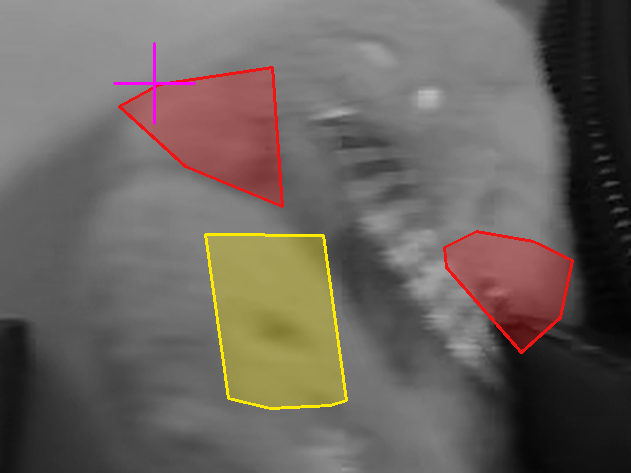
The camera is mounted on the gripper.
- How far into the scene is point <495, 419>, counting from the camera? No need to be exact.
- The estimated depth of point <495, 419> from the camera is 10 centimetres.
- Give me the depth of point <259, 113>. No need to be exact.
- Point <259, 113> appears at a camera distance of 10 centimetres.
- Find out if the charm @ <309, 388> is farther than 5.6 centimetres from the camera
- Yes.
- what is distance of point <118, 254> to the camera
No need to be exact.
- The range from the camera to point <118, 254> is 9 centimetres.
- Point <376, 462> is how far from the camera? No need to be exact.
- Point <376, 462> appears at a camera distance of 9 centimetres.
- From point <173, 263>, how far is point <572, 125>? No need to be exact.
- In the real scene, point <173, 263> and point <572, 125> are separated by 6 centimetres, point to point.
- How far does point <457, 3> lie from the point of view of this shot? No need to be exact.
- From the lens, point <457, 3> is about 12 centimetres away.
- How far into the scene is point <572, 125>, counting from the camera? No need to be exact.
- The camera is separated from point <572, 125> by 12 centimetres.
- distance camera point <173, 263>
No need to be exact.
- The range from the camera to point <173, 263> is 9 centimetres.
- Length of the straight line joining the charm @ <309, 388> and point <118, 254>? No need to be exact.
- The distance from the charm @ <309, 388> to point <118, 254> is 2 centimetres.
